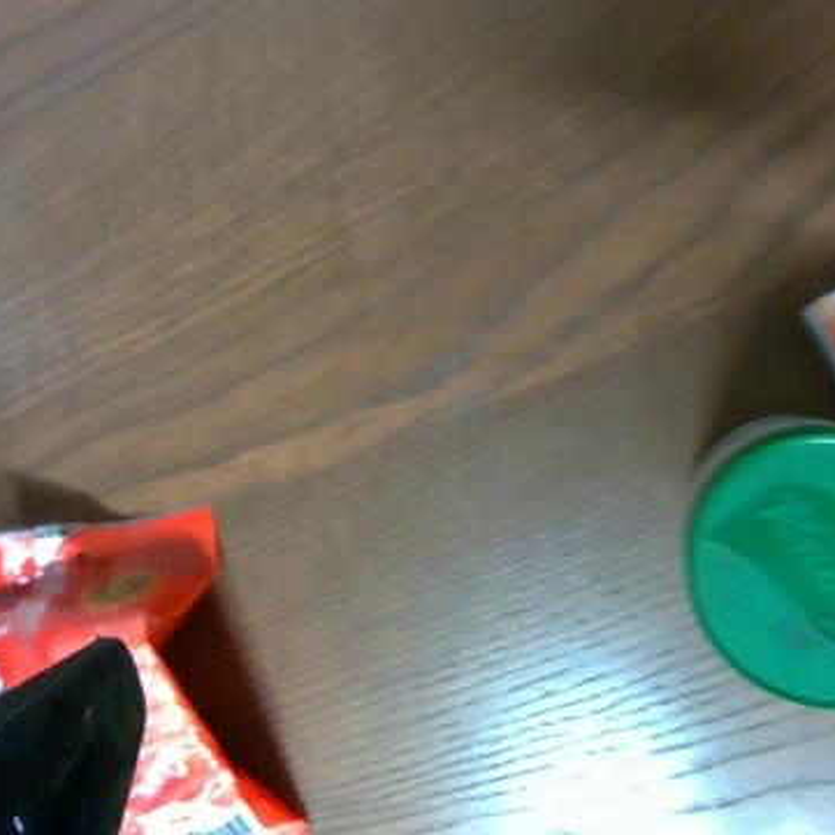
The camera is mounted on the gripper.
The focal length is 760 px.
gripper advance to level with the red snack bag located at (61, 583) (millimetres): 170
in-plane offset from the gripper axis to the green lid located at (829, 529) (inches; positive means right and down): (2.9, 0.9)
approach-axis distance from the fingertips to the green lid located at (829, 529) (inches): 2.9
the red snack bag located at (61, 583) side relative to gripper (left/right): left
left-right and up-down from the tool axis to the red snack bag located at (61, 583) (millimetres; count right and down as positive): (-176, 114)
